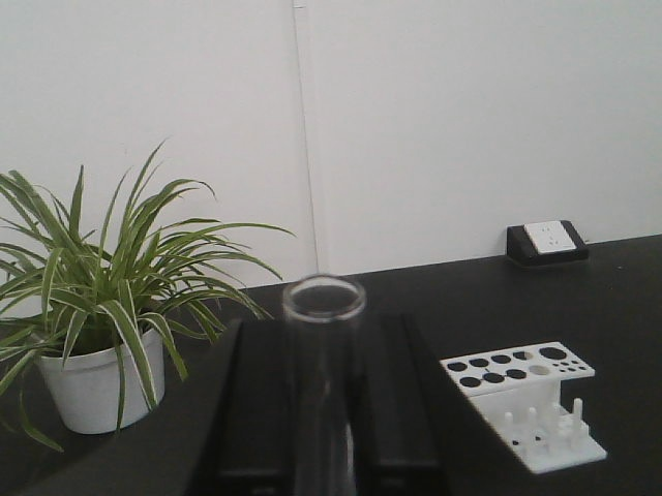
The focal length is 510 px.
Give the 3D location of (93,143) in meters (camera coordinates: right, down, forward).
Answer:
(-0.442, -0.163, 1.002)

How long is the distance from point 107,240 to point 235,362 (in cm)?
102.2

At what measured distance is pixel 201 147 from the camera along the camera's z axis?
1.033 meters

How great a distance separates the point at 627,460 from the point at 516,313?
0.362 meters

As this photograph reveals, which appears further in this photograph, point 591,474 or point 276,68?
point 276,68

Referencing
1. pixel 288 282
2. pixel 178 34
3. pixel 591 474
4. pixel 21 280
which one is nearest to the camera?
pixel 591 474

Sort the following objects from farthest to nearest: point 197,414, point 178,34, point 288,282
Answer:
1. point 288,282
2. point 178,34
3. point 197,414

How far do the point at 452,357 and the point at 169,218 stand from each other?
61.6cm

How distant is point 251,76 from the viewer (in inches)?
39.81

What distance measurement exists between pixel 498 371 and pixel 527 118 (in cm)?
70.7

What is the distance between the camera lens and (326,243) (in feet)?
3.697

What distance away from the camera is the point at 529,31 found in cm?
106.8

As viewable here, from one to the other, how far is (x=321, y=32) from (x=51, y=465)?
843 millimetres

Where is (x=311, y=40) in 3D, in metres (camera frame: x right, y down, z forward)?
(-0.016, -0.367, 1.010)

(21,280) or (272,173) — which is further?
(272,173)

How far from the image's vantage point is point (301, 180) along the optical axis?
3.543ft

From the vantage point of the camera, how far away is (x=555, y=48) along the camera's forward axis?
108.5cm

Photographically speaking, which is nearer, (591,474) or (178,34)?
(591,474)

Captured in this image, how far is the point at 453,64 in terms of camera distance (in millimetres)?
1064

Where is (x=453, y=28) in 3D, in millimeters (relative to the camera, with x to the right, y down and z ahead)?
(271, -403, 1044)

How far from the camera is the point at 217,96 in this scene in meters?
1.012

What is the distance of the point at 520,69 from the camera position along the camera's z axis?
1087mm

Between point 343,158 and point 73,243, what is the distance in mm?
575
